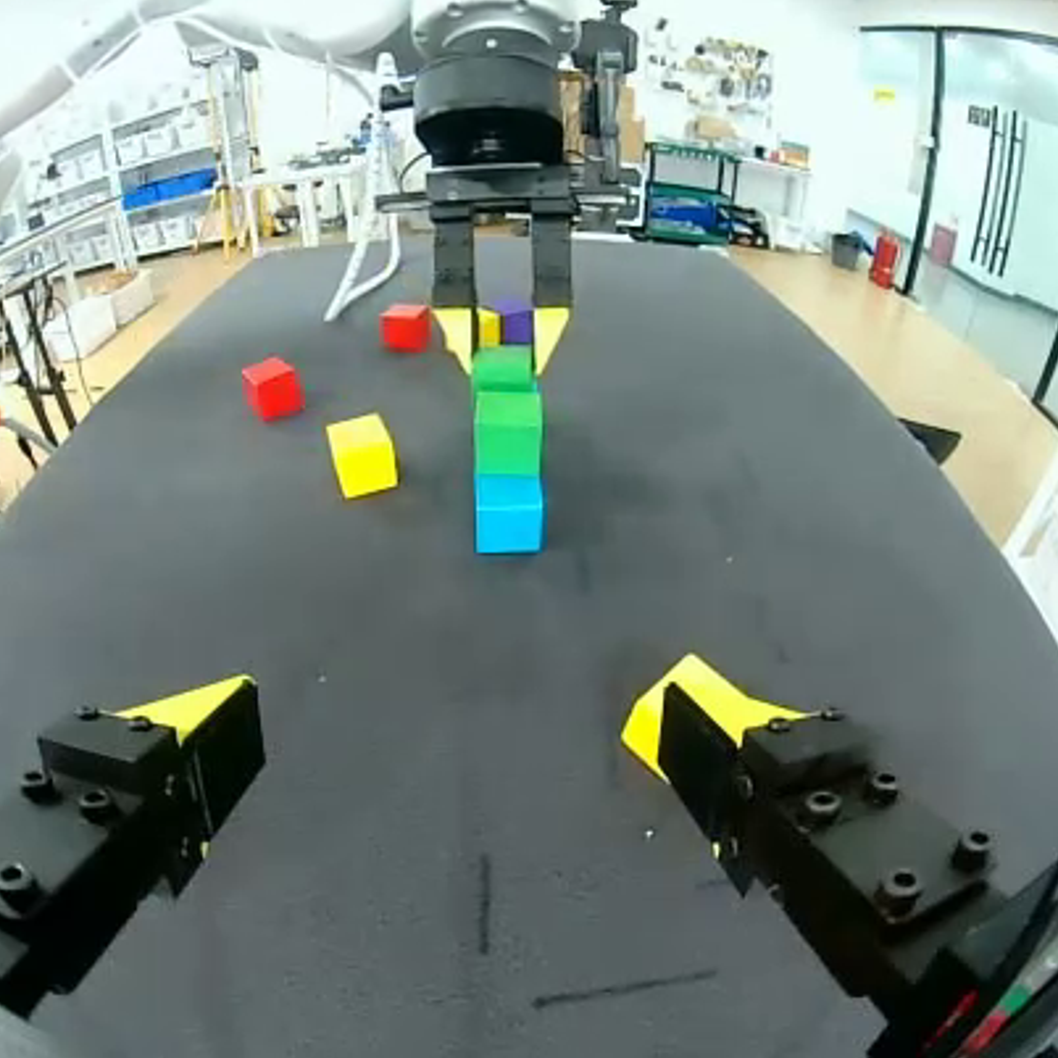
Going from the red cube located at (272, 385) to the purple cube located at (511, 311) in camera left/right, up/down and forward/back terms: 0.164 meters right, 0.071 meters up and 0.072 meters forward.
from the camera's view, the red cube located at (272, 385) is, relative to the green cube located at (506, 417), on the left.
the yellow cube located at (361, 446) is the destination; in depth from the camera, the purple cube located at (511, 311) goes closer
